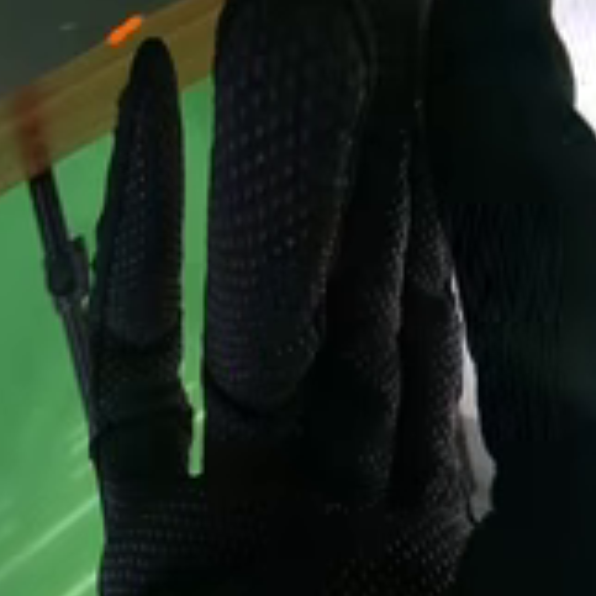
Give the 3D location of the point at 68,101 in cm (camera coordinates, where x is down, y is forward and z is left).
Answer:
(-7.8, 28.1, 16.3)

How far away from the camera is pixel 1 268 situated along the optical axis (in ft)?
3.422

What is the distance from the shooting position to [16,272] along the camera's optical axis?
41.42 inches

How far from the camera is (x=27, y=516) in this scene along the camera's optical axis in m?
1.081

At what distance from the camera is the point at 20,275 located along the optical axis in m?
1.054

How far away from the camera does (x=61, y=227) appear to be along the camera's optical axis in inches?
14.17

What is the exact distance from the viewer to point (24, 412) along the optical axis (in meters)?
1.069

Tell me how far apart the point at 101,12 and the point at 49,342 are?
103.4 centimetres

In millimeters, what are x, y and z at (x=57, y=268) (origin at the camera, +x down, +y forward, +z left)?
(-15, 356, 214)

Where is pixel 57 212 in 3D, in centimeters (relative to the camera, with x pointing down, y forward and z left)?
(-4.3, 36.0, 21.7)

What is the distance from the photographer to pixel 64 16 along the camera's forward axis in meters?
0.207

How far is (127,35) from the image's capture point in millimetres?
258

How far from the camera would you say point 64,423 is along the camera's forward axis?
1100 mm
